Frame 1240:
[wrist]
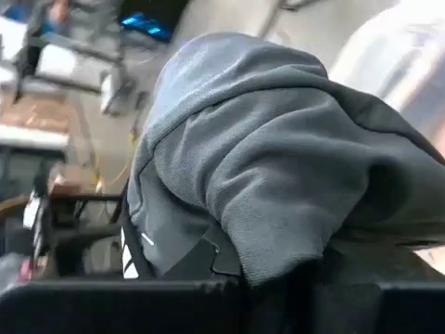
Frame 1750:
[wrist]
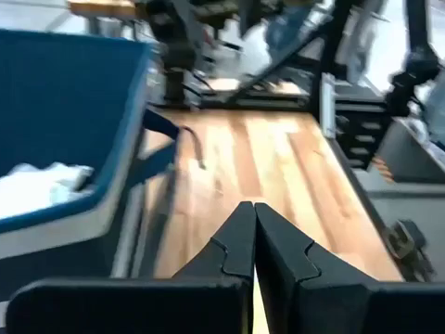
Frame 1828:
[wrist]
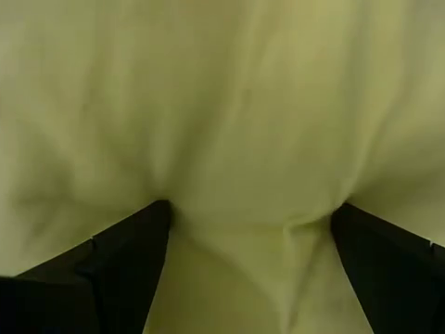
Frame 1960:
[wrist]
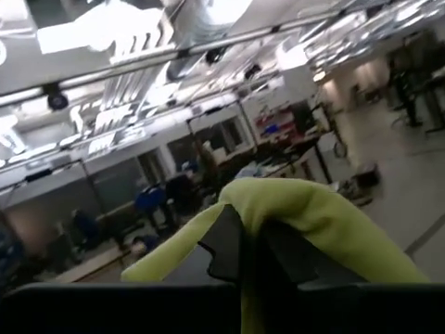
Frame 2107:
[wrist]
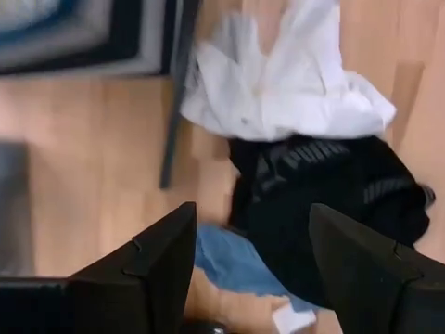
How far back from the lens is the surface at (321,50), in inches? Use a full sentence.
The z-distance from the camera to the surface at (321,50) is 12.8 inches.

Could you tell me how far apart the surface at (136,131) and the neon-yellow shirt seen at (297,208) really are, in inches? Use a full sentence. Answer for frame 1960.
The distance of the surface at (136,131) from the neon-yellow shirt seen at (297,208) is about 186.0 inches.

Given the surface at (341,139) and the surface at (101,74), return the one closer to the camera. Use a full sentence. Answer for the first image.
Between the surface at (341,139) and the surface at (101,74), the one more in the foreground is the surface at (341,139).

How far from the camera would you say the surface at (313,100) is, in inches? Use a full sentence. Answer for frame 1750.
Measured from the camera, the surface at (313,100) is 30.6 inches away.

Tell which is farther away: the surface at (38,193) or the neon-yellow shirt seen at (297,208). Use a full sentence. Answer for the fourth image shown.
Comparing the surface at (38,193) with the neon-yellow shirt seen at (297,208), the object at greater depth is the surface at (38,193).

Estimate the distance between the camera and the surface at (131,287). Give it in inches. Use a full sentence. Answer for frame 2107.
Looking through the camera, the surface at (131,287) is about 2.1 inches away.

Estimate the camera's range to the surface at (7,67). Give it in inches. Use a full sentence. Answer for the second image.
The distance from the camera to the surface at (7,67) comes out to 14.9 inches.

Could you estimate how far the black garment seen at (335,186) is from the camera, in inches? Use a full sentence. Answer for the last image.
The camera sees the black garment seen at (335,186) at a depth of 11.8 inches.

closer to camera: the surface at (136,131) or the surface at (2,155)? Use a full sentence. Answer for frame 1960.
Comparing the surface at (136,131) with the surface at (2,155), the nearer to the camera is the surface at (2,155).

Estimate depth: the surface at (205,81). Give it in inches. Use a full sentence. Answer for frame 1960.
The depth of the surface at (205,81) is 178.1 inches.

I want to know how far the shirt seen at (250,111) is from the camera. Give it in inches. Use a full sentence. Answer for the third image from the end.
The shirt seen at (250,111) lies at roughly 3.9 inches from the camera.

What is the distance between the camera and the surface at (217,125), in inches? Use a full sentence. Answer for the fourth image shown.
As far as I can tell, the surface at (217,125) is 186.5 inches from the camera.

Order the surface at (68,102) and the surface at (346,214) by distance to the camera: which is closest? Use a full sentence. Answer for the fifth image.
In the depth comparison of the surface at (68,102) and the surface at (346,214), the closer one is the surface at (346,214).

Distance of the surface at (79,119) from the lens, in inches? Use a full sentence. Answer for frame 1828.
The z-distance from the camera to the surface at (79,119) is 4.1 inches.

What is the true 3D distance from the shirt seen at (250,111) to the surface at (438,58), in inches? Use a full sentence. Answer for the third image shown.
The Euclidean distance from the shirt seen at (250,111) to the surface at (438,58) measures 2.5 inches.

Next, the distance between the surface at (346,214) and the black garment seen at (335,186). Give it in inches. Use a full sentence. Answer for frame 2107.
A string stretched from the surface at (346,214) to the black garment seen at (335,186) would measure 1.2 inches.

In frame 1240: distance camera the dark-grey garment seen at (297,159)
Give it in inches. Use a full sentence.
The camera sees the dark-grey garment seen at (297,159) at a depth of 3.5 inches.

